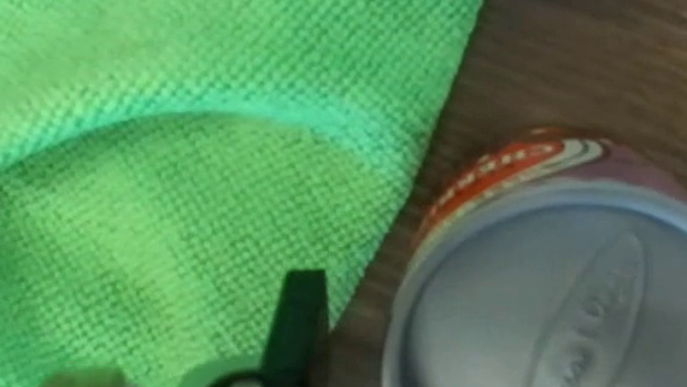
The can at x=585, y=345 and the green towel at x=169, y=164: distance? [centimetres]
Roughly 9.3 centimetres in a straight line.
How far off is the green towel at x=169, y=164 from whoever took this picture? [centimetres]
Roughly 19.0 centimetres from the viewpoint.
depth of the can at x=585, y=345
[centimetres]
16.0 centimetres or so.
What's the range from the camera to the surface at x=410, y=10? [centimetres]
Roughly 18.1 centimetres from the viewpoint.
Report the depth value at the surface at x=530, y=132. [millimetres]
198 millimetres.
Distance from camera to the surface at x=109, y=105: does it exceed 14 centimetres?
yes
